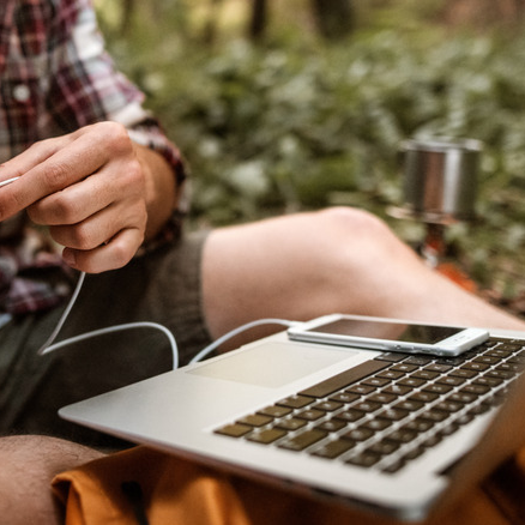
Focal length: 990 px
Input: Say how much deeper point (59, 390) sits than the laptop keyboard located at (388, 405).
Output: about 0.282 metres
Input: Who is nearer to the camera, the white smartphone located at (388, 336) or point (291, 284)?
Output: the white smartphone located at (388, 336)
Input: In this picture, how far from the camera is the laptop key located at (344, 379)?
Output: about 0.651 metres
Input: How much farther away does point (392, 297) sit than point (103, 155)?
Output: about 0.172 metres
